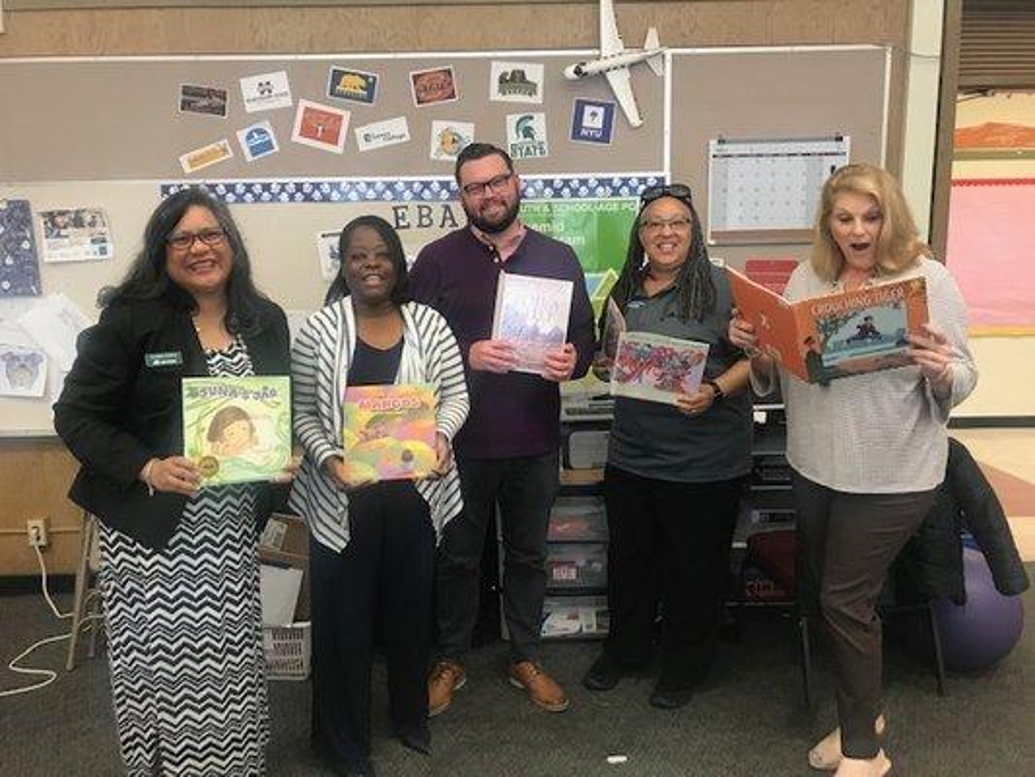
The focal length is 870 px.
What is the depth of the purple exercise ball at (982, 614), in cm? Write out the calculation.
Endpoints: (972, 547), (972, 673)
Real size ≈ 37.5 cm
Size in pixels = 673 - 547 = 126 px
Depth = focal length * real size / size in pixels = 870 * 37.5 / 126 = 258.9 cm
